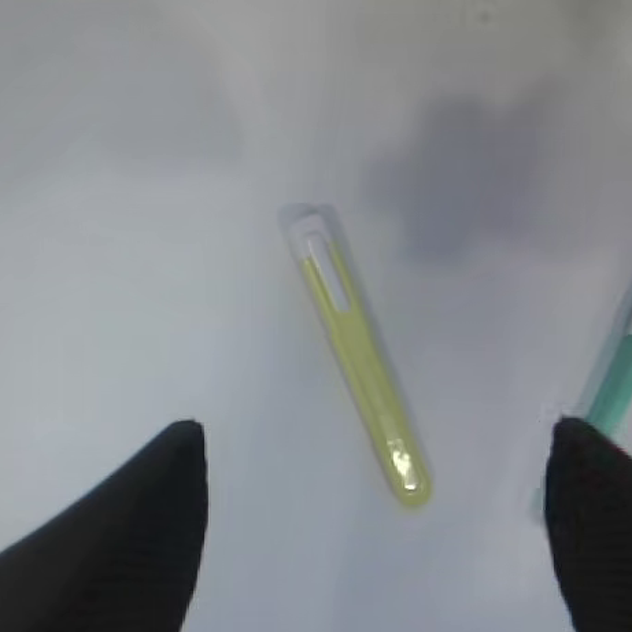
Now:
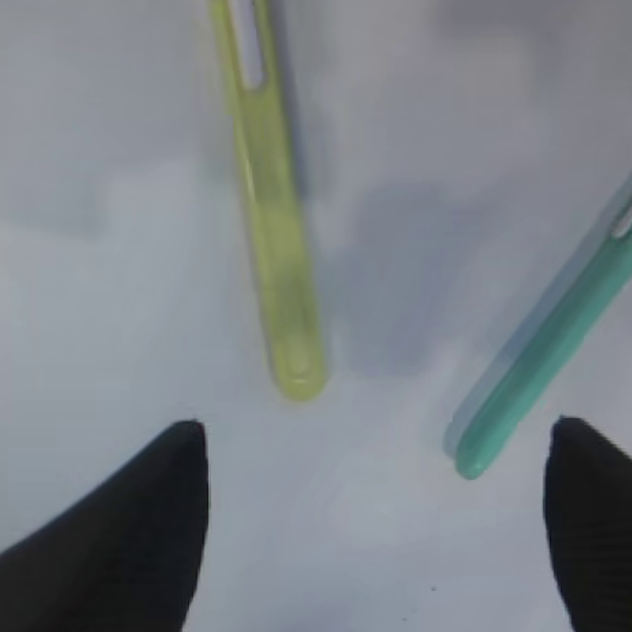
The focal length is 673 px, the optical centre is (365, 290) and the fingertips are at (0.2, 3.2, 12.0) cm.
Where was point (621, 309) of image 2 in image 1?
out of view
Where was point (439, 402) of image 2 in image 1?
[523, 483]
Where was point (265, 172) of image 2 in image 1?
[359, 358]
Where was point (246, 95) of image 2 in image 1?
[338, 316]
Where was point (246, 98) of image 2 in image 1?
[338, 318]
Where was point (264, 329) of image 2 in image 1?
[378, 459]
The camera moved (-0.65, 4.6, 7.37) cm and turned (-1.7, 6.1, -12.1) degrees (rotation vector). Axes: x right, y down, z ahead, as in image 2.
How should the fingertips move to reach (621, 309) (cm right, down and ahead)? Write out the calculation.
In image 1: out of view, so can't triangulate
Depth: about 23.2 cm
Right of the camera = (x - centre x) * depth / focal length = (621 - 365) * 23.2 / 673 = 8.8 cm
Down from the camera = (y - centre y) * depth / focal length = (309 - 290) * 23.2 / 673 = 0.7 cm
From the fingertips = (right, down, depth) - fingertips = (8.8, 0.7, 23.2) - (0.2, 3.2, 12.0) = (8.6, -2.5, 11.2) cm
Would the fingertips close on that exact spot? no
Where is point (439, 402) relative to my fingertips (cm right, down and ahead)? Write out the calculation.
In image 1: (523, 483)
Lens distortion: small
With the camera's turn undone = (523, 483) rotated by (1.7, -6.1, 12.1) degrees = (408, 479)
Parallax in y = 479 - 402 = 77 px
Pixels from centre = 479 - 290 = 189 px
Depth = (focal length * move down - pixels from centre * move ahead) / parallax = (673 * 4.6 - 189 * 7.37) / 77 = (3095.8 - 1392.93) / 77 = 1702.87 / 77 = 22.1 cm
Right of the camera = (x - centre x) * depth / focal length = (439 - 365) * 22.1 / 673 = 2.4 cm
Down from the camera = (y - centre y) * depth / focal length = (402 - 290) * 22.1 / 673 = 3.7 cm
From the fingertips = (right, down, depth) - fingertips = (2.4, 3.7, 22.1) - (0.2, 3.2, 12.0) = (2.2, 0.5, 10.1) cm
Would the fingertips close on that exact spot? no
